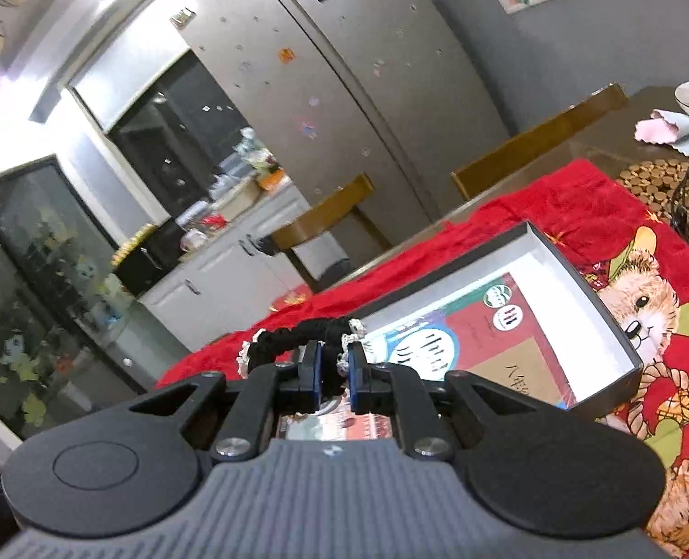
the point at (78, 169) or the point at (275, 135) farther away: The point at (78, 169)
line length the point at (203, 163) to the point at (173, 344): 1.32 m
the point at (197, 289) camera range: 1.95 m
